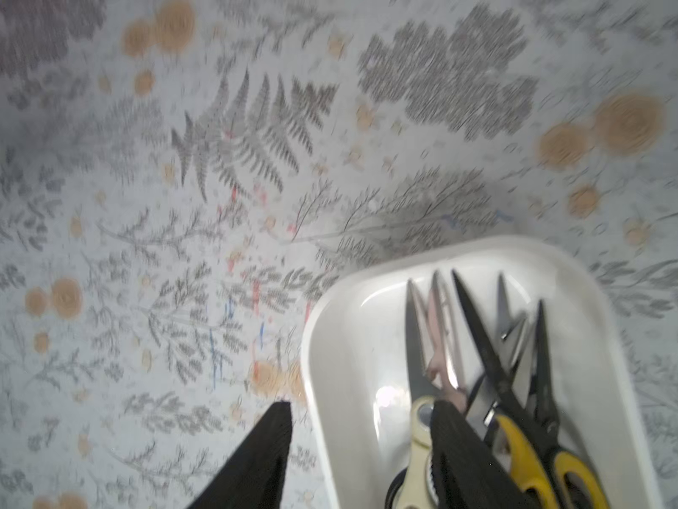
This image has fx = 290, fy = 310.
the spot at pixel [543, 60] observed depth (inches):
7.3
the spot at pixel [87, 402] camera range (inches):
12.0
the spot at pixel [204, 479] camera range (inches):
10.6
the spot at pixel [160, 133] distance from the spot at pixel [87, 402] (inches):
10.1
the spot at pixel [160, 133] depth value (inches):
10.8
